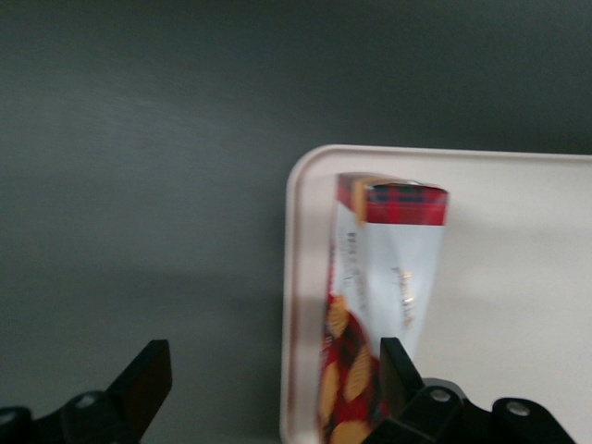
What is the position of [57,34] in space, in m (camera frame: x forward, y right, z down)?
(0.250, -0.168, -0.134)

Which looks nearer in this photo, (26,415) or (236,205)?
(26,415)

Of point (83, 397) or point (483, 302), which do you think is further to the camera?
point (483, 302)

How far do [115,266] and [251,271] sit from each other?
10.6cm

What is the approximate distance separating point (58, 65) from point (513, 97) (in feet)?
1.08

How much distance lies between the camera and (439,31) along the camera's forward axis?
0.25 meters

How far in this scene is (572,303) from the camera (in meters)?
0.29

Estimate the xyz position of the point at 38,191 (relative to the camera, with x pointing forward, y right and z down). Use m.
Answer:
(0.268, -0.196, -0.026)

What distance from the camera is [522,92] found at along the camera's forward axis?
26.0 centimetres

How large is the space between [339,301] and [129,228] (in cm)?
16.7

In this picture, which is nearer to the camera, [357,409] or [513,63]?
[357,409]

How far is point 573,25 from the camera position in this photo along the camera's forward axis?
25.3cm

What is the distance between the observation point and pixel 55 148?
0.26 meters

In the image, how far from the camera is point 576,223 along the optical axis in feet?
0.91

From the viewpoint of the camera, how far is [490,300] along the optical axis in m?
0.29

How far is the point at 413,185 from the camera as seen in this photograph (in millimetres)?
172

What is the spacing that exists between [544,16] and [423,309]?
229 mm

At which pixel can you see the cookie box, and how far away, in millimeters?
[385,297], 182 millimeters
